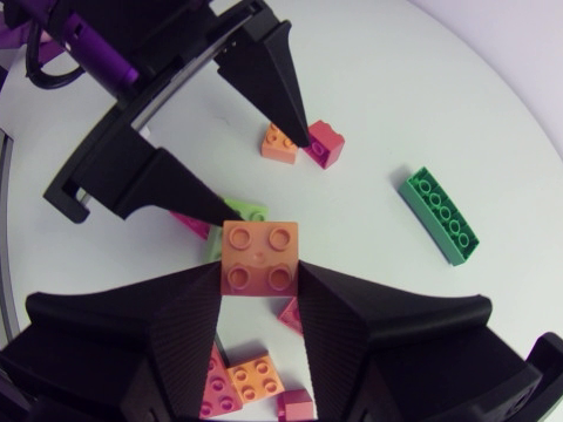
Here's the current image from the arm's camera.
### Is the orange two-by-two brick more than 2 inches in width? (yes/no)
No

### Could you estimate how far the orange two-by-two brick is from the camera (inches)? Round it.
4 inches

